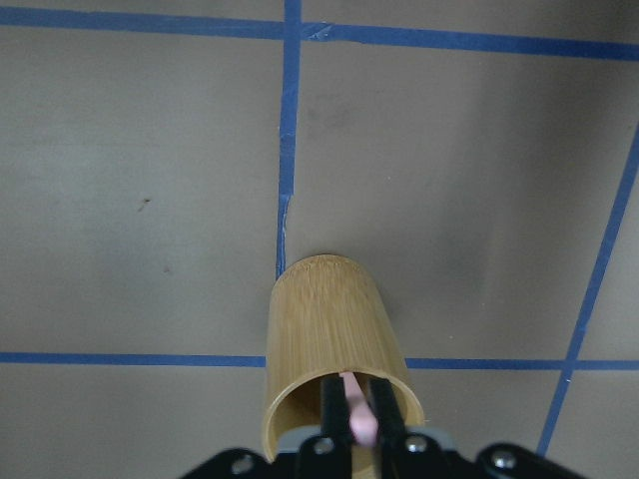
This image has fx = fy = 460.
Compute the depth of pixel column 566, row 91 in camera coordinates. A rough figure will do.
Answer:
around 12in
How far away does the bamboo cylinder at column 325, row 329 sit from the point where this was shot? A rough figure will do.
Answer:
around 10in
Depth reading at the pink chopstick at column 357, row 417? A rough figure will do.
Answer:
around 6in
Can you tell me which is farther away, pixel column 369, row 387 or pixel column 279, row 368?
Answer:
pixel column 279, row 368
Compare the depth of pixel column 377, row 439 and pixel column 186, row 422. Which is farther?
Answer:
pixel column 186, row 422
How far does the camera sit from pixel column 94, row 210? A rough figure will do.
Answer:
around 12in
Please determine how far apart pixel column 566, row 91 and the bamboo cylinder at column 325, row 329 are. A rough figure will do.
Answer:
around 9in
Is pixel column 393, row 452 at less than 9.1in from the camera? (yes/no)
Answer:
yes
